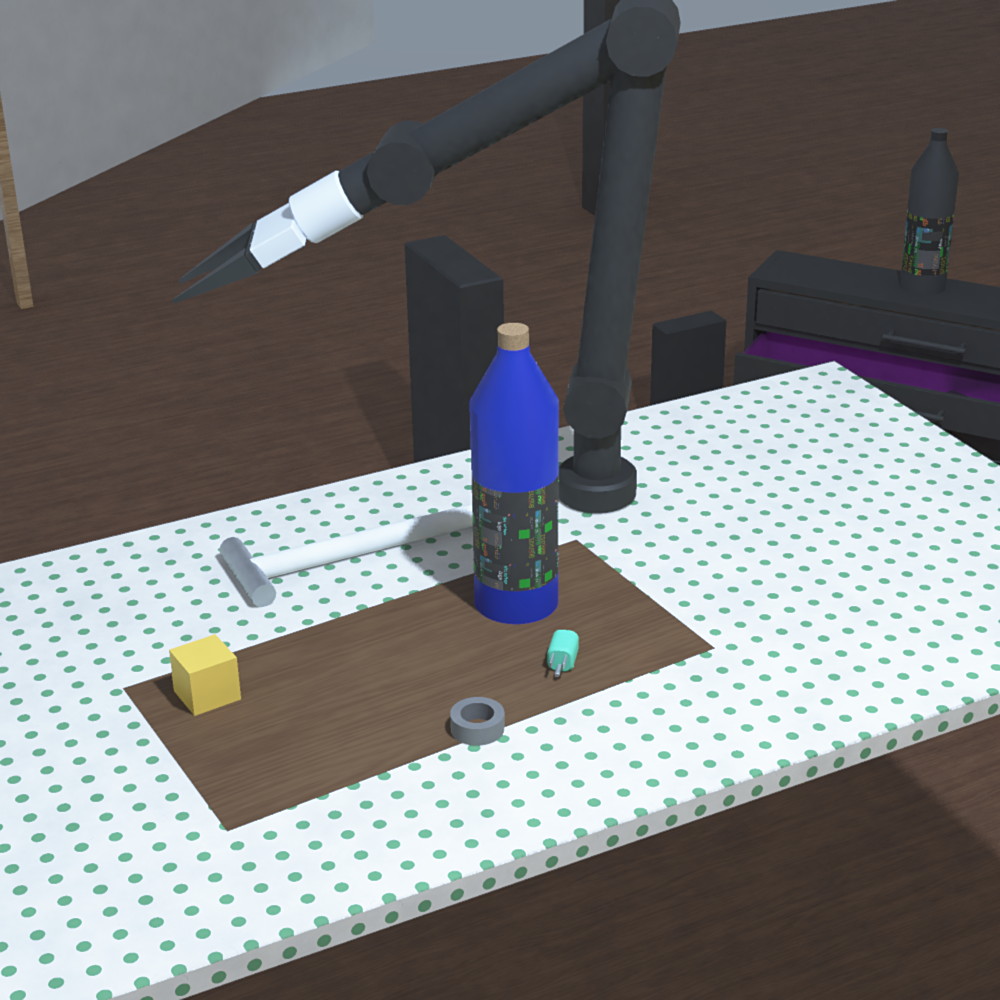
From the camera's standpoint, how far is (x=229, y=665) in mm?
1712

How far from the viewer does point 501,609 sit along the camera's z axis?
1.84 m

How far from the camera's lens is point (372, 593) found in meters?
1.90

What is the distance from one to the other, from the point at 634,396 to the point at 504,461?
7.930 ft

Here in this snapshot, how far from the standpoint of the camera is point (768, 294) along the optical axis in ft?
11.55

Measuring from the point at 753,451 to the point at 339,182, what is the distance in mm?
602

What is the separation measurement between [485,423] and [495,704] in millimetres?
272

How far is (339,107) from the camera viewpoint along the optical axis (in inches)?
240.86

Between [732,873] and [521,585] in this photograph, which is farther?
[732,873]

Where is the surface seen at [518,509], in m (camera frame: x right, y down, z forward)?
(0.018, 0.009, 1.778)

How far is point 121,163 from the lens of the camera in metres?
5.64

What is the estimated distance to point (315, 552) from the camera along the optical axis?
6.351 feet

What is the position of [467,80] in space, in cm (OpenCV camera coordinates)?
(-11.5, -149.0, 637.5)

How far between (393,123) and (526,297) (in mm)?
1543

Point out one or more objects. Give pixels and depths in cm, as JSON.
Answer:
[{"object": "cube", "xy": [205, 674], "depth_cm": 170.1}]

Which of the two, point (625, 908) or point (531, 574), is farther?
point (625, 908)

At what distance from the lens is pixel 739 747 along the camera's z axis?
65.37 inches

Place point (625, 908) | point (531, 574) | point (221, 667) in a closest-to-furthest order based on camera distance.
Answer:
point (221, 667) → point (531, 574) → point (625, 908)
